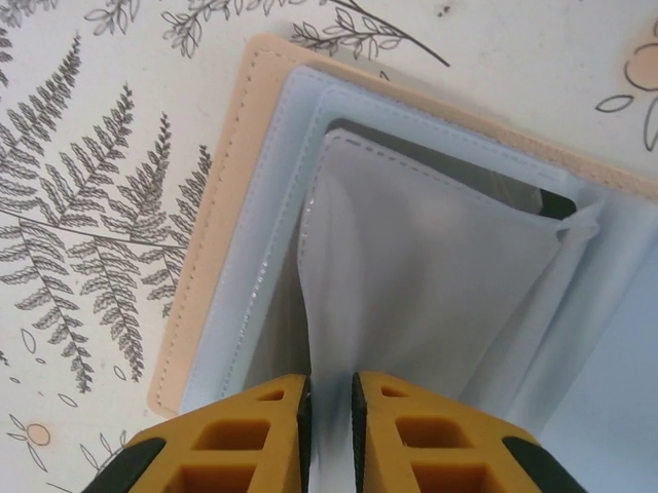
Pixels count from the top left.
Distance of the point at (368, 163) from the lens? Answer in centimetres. 9.1cm
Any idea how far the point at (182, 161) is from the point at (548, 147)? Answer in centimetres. 8.9cm
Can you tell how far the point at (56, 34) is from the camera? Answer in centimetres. 10.5cm
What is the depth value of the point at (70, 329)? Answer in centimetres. 12.3cm
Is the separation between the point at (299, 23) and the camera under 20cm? Yes
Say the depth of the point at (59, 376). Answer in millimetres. 127mm
